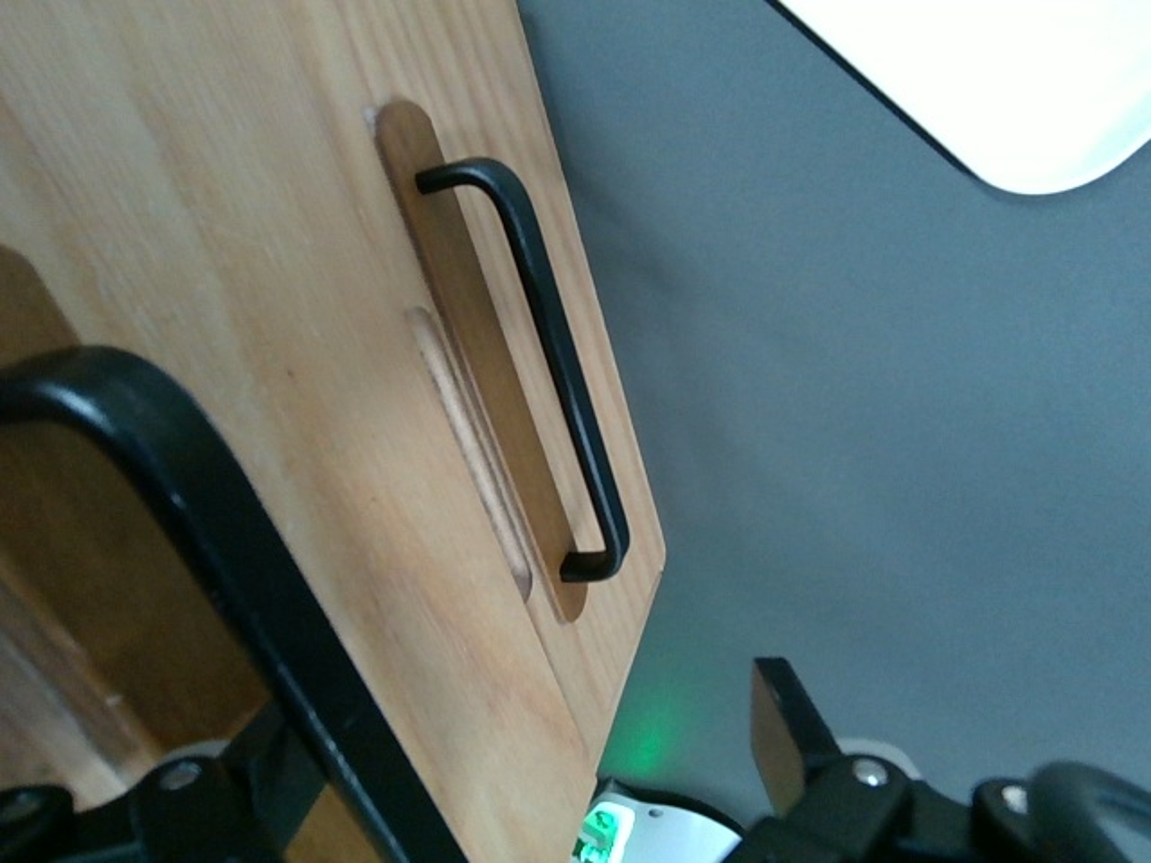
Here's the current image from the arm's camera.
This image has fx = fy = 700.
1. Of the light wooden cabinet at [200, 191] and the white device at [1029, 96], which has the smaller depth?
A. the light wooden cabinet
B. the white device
A
